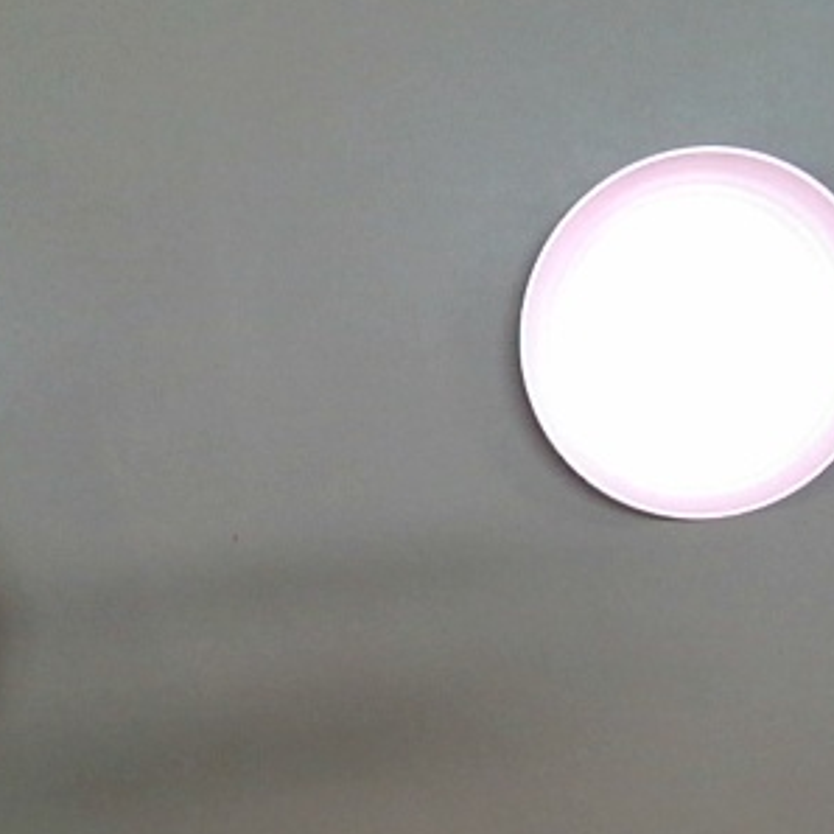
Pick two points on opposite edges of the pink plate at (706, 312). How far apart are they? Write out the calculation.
Real size ≈ 19.7 cm
Edges: (703, 146), (703, 516)
Apparent size = 516 - 146 = 370 px
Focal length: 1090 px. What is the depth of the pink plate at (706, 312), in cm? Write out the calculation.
Distance = focal length × real size / apparent size = 1090 × 19.7 / 370 = 58.0 cm
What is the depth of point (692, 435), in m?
0.604
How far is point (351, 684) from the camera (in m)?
0.653
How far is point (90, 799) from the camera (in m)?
0.676
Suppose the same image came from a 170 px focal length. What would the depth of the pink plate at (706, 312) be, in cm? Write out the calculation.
Distance = focal length × real size / apparent size = 170 × 19.7 / 370 = 9.1 cm
